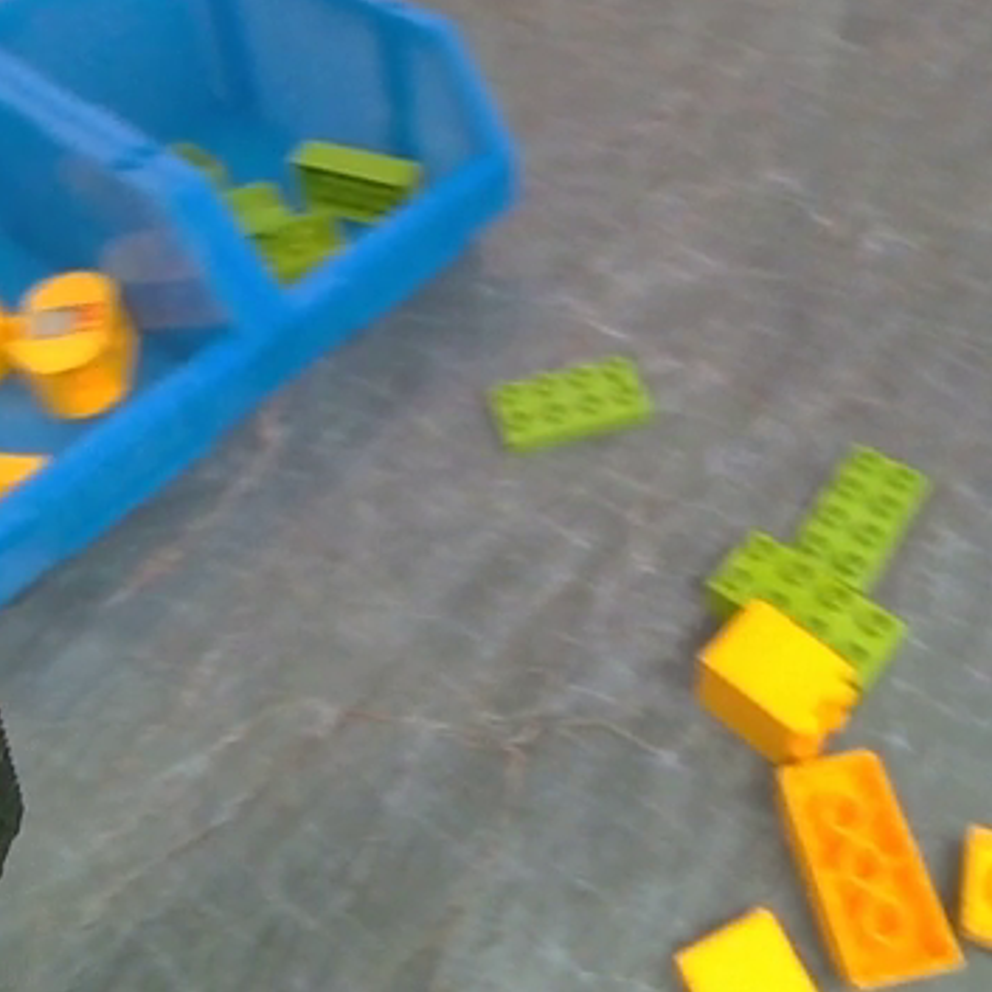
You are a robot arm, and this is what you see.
Query: If something is placed just left of the green lego at (594, 400) in the picture, is it on the side of the green lego at (594, 400) that faces the orange block at (875, 906)?
Result: No.
Query: Would it be a mistake to describe the green lego at (594, 400) as being to the left of the orange block at (875, 906) in this photo?
Result: No.
Query: If a photographer sorted just the green lego at (594, 400) and the orange block at (875, 906) into near and far layers, would the green lego at (594, 400) go in the background or the foreground?
Result: The background.
Query: Pulling a blind down over this picture from the top, which disappears first: the orange block at (875, 906) or the green lego at (594, 400)?
Result: The green lego.
